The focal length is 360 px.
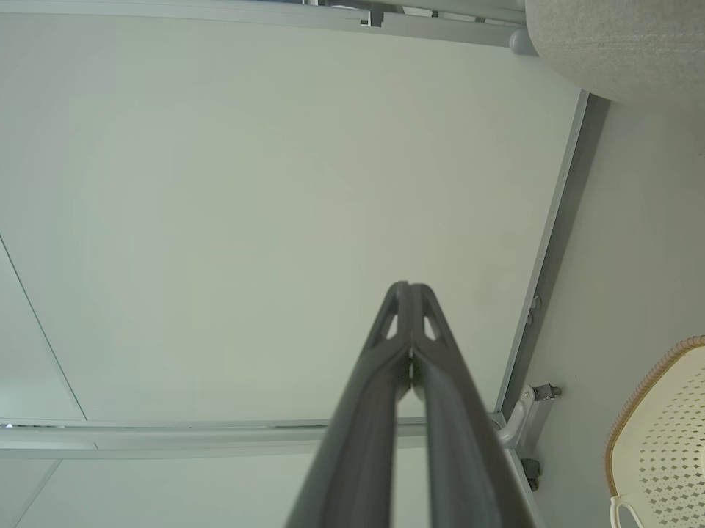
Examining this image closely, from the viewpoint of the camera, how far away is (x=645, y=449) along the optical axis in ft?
1.383

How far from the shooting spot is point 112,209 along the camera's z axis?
77.1 cm

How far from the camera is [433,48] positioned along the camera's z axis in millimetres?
617

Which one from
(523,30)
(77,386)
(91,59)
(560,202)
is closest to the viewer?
(523,30)

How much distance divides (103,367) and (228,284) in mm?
423

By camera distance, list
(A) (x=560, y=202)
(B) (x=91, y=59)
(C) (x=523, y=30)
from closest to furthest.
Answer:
(C) (x=523, y=30) < (B) (x=91, y=59) < (A) (x=560, y=202)

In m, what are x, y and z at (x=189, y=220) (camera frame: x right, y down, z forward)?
(-0.331, -0.089, 0.778)

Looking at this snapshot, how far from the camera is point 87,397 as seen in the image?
1.018 meters

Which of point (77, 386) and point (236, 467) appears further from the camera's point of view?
point (77, 386)

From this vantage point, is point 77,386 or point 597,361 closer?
point 597,361

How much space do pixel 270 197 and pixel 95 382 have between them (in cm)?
70.5

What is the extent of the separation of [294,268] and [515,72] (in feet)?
1.950

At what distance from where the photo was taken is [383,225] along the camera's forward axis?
0.773m

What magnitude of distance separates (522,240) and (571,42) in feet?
1.843

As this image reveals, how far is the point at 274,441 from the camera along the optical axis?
0.977m

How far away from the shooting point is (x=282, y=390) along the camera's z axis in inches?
39.22

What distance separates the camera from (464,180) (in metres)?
0.719

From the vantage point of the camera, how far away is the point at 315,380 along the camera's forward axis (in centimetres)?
97.7

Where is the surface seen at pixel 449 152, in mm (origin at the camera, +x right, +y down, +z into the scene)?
(191, -222, 696)

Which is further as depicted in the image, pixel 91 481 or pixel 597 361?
pixel 91 481

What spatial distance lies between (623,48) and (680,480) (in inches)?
21.39

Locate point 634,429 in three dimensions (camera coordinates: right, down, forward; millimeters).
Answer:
(359, 213, 413)

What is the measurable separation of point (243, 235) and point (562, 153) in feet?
2.240
